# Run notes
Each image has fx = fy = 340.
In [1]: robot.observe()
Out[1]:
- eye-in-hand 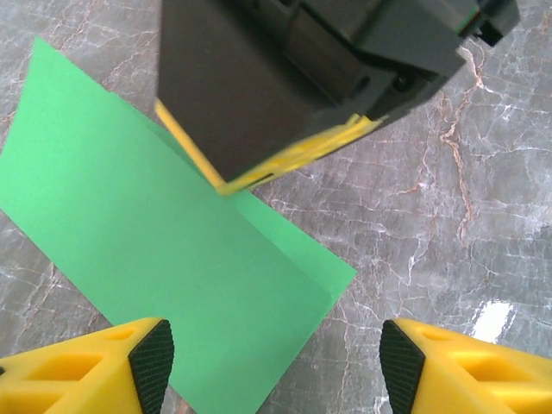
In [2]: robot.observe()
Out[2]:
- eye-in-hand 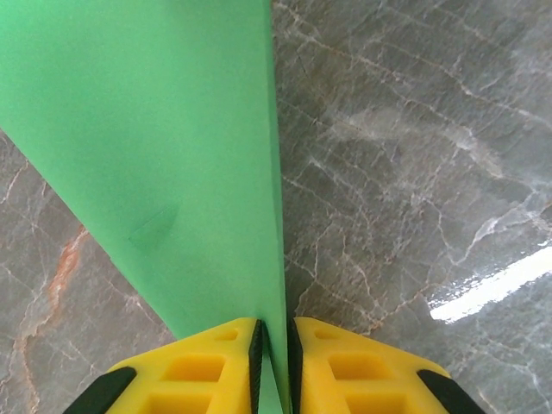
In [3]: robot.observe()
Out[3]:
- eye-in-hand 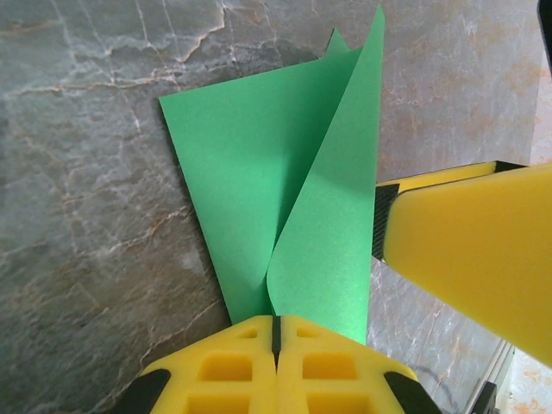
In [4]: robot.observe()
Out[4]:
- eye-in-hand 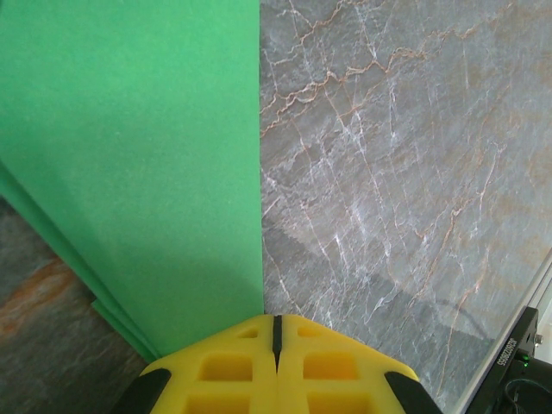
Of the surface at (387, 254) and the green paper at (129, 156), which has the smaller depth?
Weighing the surface at (387, 254) against the green paper at (129, 156) for camera distance, the nearer is the green paper at (129, 156).
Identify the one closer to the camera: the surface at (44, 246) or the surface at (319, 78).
From the camera's viewpoint, the closer of the surface at (44, 246) and the surface at (319, 78) is the surface at (44, 246).
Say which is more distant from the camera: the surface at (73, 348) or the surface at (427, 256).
Checking the surface at (73, 348) against the surface at (427, 256), the farther from the camera turns out to be the surface at (427, 256).
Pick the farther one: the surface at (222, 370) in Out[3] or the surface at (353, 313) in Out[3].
Of the surface at (222, 370) in Out[3] and the surface at (353, 313) in Out[3], the one sitting further away is the surface at (353, 313) in Out[3].
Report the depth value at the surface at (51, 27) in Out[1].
Looking through the camera, the surface at (51, 27) in Out[1] is about 0.247 m away.
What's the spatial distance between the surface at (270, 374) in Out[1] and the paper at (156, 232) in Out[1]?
The real-world distance between the surface at (270, 374) in Out[1] and the paper at (156, 232) in Out[1] is approximately 0.089 m.
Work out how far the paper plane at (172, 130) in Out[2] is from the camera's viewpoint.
The paper plane at (172, 130) in Out[2] has a depth from the camera of 0.090 m.
